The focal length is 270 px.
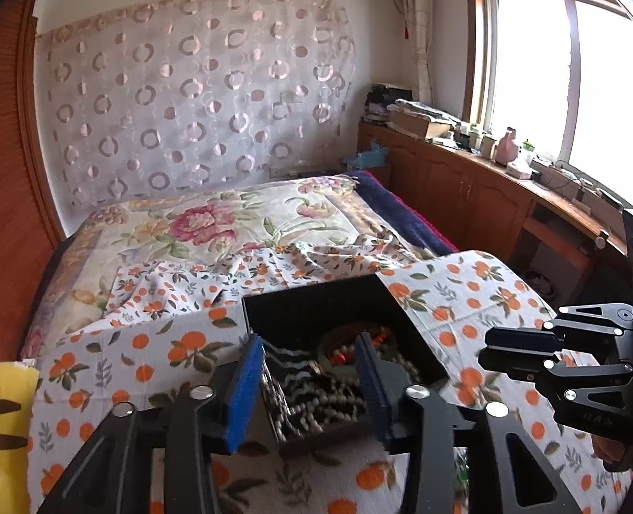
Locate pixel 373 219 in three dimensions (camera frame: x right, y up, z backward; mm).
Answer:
(232, 156, -1092)

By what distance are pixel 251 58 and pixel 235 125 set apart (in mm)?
514

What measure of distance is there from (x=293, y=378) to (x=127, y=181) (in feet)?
6.64

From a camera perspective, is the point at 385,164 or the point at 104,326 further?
the point at 385,164

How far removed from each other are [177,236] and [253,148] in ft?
3.92

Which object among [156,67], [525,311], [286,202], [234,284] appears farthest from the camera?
[156,67]

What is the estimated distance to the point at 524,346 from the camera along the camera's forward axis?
0.13 m

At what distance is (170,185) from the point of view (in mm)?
1742

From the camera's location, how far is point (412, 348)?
20.4 centimetres

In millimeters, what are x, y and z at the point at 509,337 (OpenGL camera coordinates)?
(131, -52, -145)

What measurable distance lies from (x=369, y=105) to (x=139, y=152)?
176.9 cm

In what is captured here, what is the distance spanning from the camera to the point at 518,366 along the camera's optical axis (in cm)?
12.1

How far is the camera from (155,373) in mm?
211

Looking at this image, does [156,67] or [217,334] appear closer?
[217,334]

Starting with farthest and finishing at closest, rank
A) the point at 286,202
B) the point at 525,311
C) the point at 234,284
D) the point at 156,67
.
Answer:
the point at 156,67 > the point at 286,202 > the point at 234,284 > the point at 525,311

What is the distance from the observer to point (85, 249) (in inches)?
29.47

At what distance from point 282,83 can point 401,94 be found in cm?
89.7

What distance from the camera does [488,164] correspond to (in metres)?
1.23

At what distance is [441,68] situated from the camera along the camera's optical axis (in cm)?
154.1

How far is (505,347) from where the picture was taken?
0.14 meters

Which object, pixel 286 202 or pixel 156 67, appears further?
pixel 156 67

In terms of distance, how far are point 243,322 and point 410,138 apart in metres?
1.72

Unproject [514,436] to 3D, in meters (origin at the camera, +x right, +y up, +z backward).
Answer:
(0.055, -0.048, -0.047)
